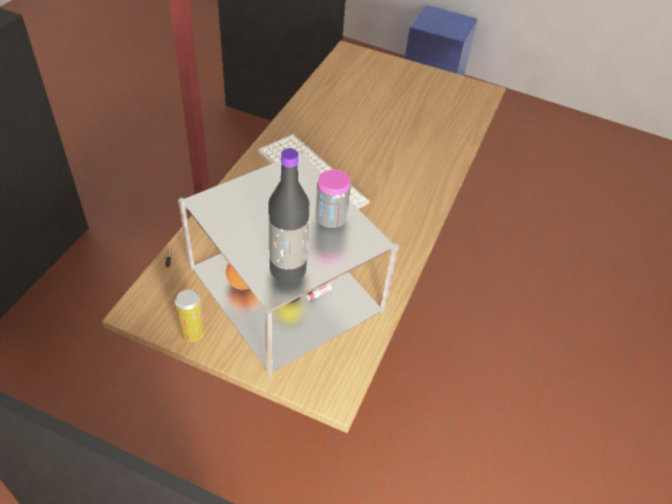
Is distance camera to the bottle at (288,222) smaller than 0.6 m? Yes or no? No.
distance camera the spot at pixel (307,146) 1.95 m.
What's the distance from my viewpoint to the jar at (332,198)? 1.35 m.
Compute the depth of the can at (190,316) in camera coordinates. 1.40 m.
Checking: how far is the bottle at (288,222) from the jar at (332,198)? 0.19 m.
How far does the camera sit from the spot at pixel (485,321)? 2.54 m.
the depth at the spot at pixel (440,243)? 2.81 m.
